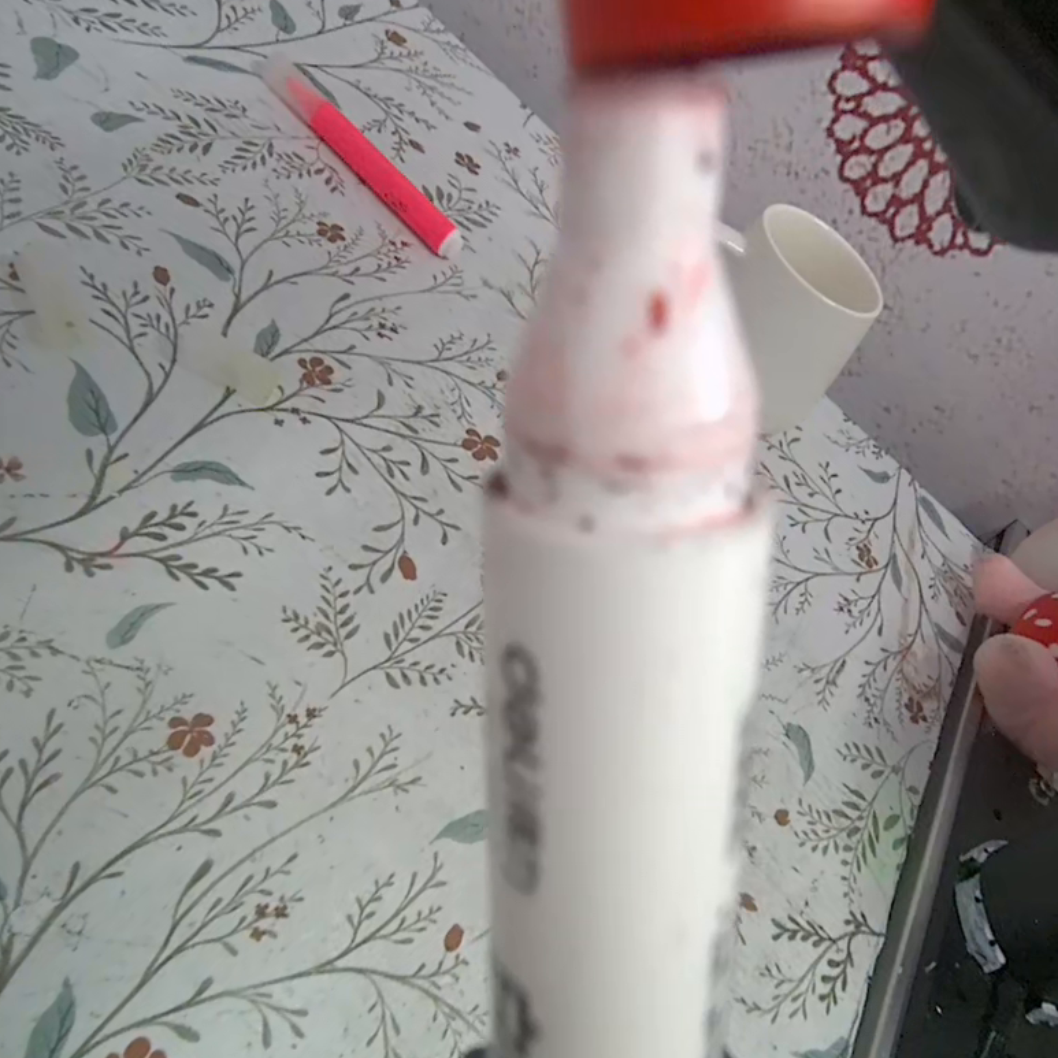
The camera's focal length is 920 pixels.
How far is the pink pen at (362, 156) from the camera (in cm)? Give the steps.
Physical span ≈ 14.3 cm
Edges: (265, 60), (455, 249)
Span in the image = √((455 - 265)² + (249 - 60)²) = 268 px
Distance from the camera = focal length × physical span / span in the image = 920 × 14.3 / 268 = 49.1 cm
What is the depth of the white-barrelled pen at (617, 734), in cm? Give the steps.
Physical span ≈ 1.3 cm
Edges: (490, 734), (741, 734)
Span in the image = 741 - 490 = 251 px
Distance from the camera = focal length × physical span / span in the image = 920 × 1.3 / 251 = 4.8 cm
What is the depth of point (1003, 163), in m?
0.078
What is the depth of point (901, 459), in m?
0.663
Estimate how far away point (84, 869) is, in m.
0.250
